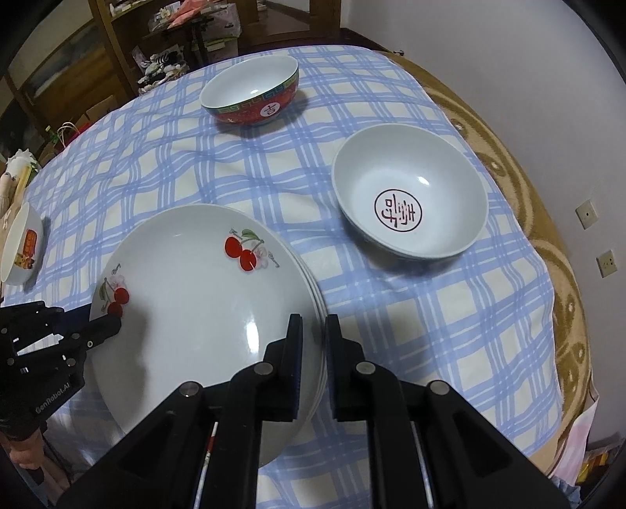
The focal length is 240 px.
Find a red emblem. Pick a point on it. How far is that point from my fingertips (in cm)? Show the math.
Where the fingertips would meet: pixel (314, 326), depth ≈ 12.9 cm
Red emblem: pixel (411, 204), depth ≈ 18.5 cm
Forward = object depth - fingertip depth = 18.5 - 12.9 = 5.6 cm
Right of the fingertips ≈ 8.1 cm
Down from the fingertips ≈ -8.2 cm
Total distance = sqrt(forward^2 + right^2 + down^2) = sqrt(5.6^2 + 8.1^2 + (-8.2)^2) = 12.8 cm
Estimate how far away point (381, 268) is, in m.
0.17
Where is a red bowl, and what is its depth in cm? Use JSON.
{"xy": [250, 90], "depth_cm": 22.9}
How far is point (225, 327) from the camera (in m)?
0.15
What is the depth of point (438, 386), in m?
0.06
